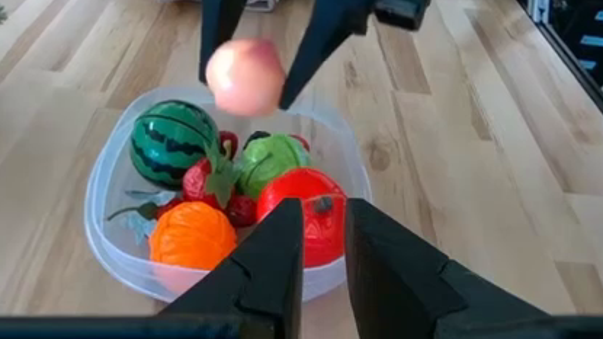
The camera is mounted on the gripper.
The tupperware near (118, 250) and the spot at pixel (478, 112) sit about 36 cm from each other.
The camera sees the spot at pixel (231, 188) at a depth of 30 cm.
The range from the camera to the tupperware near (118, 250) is 28 cm.
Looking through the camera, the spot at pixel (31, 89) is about 41 cm away.
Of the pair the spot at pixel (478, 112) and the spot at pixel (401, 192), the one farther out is the spot at pixel (478, 112).
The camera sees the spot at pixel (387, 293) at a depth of 8 cm.
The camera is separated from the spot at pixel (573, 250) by 35 cm.
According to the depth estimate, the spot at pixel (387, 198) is 37 cm from the camera.
